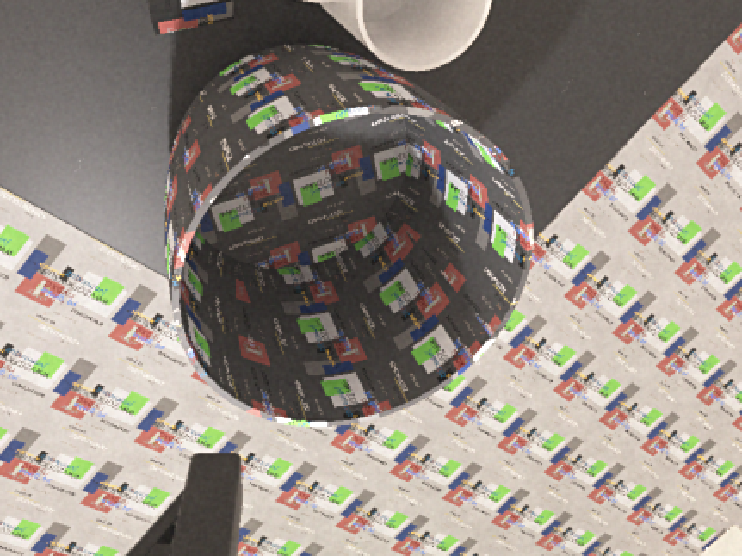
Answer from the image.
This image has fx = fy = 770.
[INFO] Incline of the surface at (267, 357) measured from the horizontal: 87 degrees
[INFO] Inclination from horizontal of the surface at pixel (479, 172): 88 degrees
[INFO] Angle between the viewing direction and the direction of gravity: 38 degrees
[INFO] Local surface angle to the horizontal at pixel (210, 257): 79 degrees
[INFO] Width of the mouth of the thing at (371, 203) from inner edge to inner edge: 8.2 in
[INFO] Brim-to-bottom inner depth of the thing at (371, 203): 6.4 in
